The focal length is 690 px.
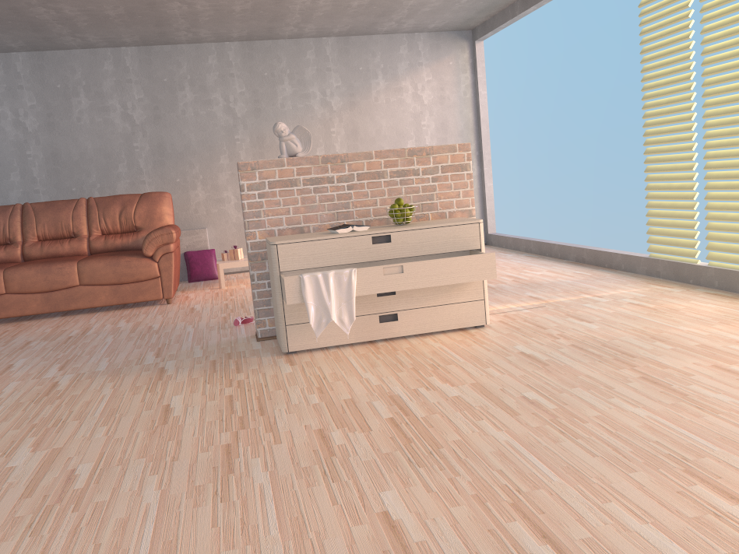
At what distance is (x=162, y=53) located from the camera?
7211 millimetres

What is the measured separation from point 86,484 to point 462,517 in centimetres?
123

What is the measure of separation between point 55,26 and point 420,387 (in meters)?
5.09

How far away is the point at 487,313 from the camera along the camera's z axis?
3.90 meters

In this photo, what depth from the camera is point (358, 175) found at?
4107 millimetres

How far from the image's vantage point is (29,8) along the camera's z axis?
17.9ft

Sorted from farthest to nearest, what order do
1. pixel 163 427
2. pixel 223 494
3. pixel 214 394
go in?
pixel 214 394 > pixel 163 427 > pixel 223 494

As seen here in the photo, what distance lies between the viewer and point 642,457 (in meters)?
2.05

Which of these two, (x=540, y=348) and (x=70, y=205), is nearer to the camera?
(x=540, y=348)

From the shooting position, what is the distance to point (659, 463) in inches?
78.6

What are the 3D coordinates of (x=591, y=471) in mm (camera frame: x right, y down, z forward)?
(637, 560, 1982)

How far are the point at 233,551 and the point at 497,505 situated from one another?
693 mm

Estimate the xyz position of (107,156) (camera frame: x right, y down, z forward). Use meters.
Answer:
(-2.74, -1.26, 7.22)

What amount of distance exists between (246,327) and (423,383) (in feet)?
6.16

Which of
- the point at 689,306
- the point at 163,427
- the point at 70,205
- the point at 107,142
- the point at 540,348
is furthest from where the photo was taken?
the point at 107,142

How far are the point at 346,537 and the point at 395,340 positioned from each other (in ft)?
6.86

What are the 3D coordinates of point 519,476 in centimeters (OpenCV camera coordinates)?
(43, 58, 199)

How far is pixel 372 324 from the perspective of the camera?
3.76 metres

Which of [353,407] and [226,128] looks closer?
[353,407]

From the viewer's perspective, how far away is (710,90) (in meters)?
4.29

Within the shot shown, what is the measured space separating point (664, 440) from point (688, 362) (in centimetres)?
88

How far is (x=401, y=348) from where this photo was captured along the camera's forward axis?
362 centimetres

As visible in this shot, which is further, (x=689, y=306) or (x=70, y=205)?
(x=70, y=205)
